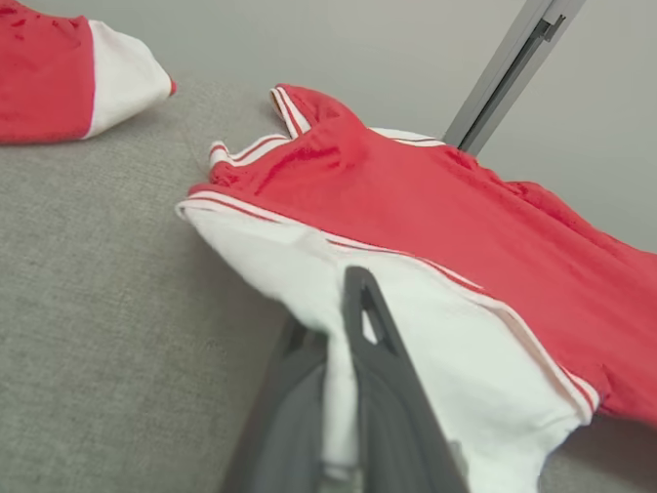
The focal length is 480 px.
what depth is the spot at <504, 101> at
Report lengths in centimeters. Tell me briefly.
Approximately 67.6 cm.
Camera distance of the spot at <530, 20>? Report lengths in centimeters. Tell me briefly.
Approximately 61.0 cm.
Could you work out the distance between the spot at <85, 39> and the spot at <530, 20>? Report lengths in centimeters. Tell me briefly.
Estimated: 55.7 cm.
